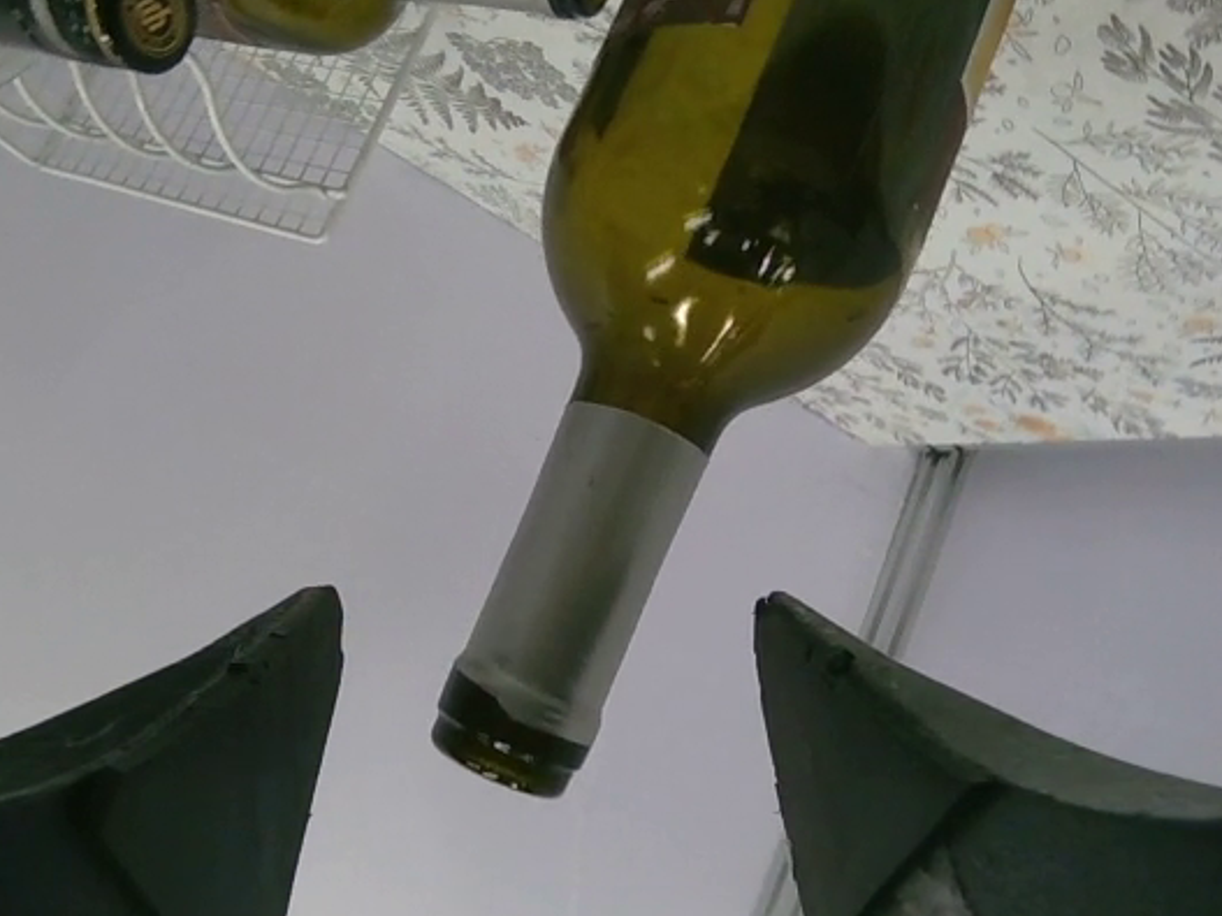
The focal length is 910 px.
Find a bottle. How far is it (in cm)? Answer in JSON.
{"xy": [757, 151], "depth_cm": 15.0}
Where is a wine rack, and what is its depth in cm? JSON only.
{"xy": [258, 140], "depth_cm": 61.0}
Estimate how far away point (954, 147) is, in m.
0.168
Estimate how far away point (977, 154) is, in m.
0.399
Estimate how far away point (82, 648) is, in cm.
57.0
